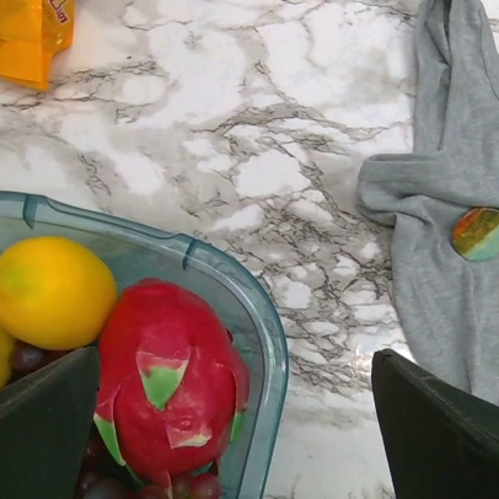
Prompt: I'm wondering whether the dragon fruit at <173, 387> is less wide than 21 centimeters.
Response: yes

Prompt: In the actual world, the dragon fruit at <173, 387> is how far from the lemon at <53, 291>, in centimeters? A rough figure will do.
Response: Approximately 8 centimeters.

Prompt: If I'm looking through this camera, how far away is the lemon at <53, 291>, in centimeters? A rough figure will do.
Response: Depth: 26 centimeters.

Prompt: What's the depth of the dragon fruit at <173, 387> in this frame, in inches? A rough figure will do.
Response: 10 inches, roughly.

